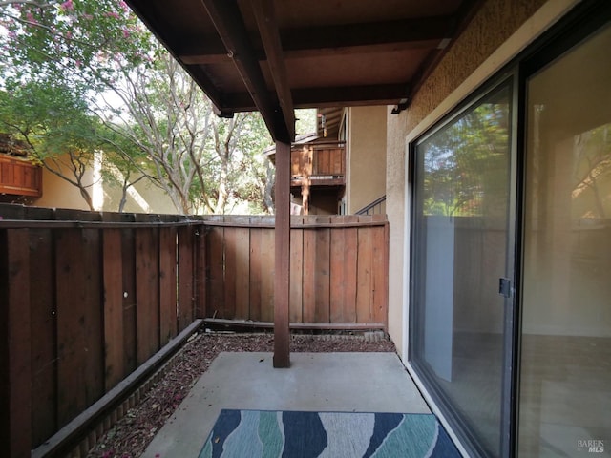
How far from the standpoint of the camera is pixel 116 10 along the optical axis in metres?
5.05

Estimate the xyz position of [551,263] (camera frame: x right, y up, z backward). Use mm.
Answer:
(1017, -144, -1090)

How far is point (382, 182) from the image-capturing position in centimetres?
607

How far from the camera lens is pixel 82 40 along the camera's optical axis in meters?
5.27

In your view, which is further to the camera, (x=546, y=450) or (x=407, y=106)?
(x=407, y=106)

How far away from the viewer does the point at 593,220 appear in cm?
93

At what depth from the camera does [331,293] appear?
3184 mm

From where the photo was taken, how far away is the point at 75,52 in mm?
5438

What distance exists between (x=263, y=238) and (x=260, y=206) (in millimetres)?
12228

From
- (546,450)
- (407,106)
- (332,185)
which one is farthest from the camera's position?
(332,185)

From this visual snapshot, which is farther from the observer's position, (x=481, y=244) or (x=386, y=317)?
(x=386, y=317)

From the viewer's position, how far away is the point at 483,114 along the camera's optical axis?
4.84 ft

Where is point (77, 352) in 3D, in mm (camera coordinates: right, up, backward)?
(-1334, -724, -1543)

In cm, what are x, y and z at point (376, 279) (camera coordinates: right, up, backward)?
(85, -60, -316)

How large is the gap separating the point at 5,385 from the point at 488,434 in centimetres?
231

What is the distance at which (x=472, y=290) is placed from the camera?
5.08 ft

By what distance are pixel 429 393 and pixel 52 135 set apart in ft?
30.8

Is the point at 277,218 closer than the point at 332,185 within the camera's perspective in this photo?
Yes

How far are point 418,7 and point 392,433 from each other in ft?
8.54

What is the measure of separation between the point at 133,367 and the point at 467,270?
8.18ft

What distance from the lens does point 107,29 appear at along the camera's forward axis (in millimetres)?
5137

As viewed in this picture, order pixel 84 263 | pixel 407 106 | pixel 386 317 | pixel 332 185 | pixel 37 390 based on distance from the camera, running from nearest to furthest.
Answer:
pixel 37 390
pixel 84 263
pixel 407 106
pixel 386 317
pixel 332 185

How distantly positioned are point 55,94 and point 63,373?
7.39 metres
